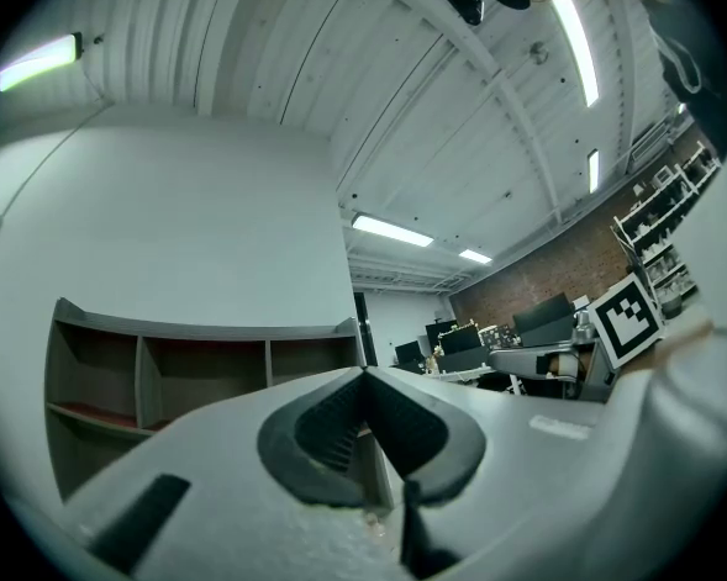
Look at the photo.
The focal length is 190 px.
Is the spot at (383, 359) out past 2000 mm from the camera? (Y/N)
Y
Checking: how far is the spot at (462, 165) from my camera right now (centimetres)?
173.9 cm
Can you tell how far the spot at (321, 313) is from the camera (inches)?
25.9 in
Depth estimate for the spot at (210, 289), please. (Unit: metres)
0.484 m
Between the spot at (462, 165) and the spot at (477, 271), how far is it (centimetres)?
364.4 cm
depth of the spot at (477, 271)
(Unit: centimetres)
465.9 cm
